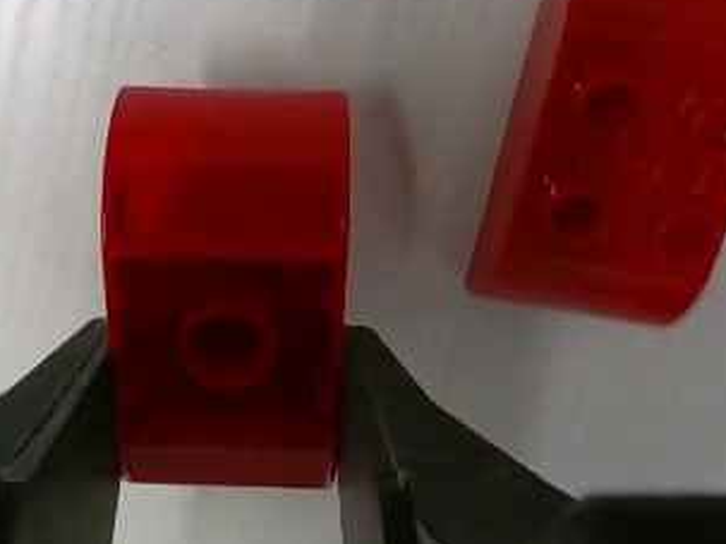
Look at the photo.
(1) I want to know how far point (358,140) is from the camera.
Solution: about 0.153 m
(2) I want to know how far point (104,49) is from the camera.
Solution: about 0.146 m
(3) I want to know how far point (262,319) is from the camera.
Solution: about 0.121 m
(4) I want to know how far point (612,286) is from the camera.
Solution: about 0.145 m
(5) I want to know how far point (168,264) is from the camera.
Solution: about 0.118 m
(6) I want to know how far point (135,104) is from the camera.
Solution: about 0.122 m
